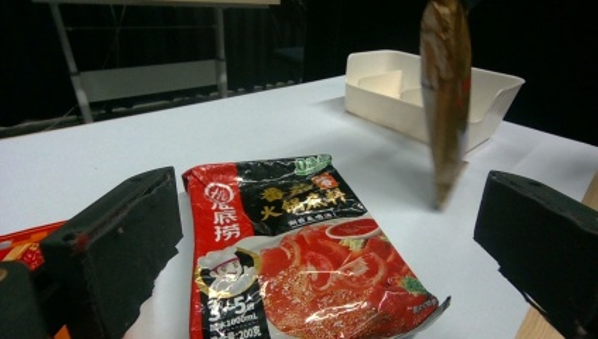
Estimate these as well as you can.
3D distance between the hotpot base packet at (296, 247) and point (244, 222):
0.053 meters
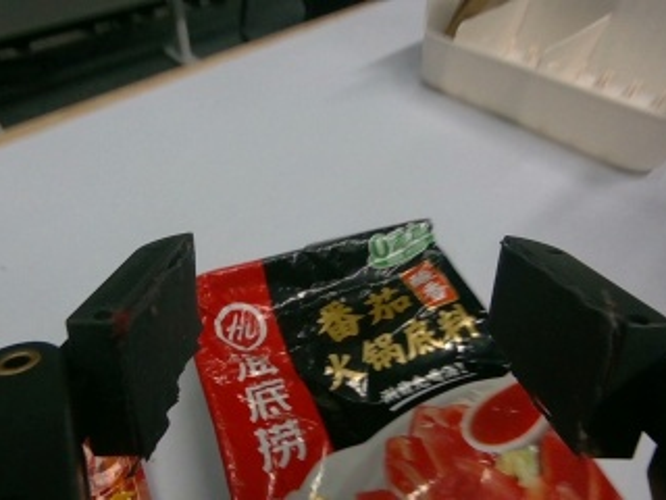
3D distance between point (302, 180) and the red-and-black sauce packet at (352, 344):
0.153 meters
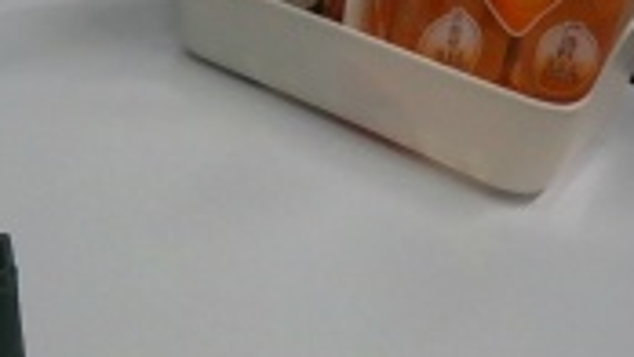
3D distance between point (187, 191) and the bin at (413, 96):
0.112 meters
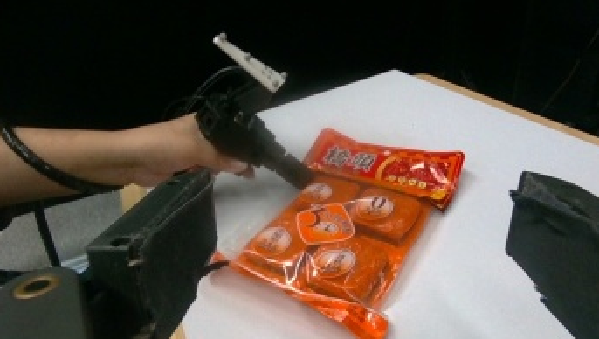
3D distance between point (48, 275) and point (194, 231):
0.027 meters
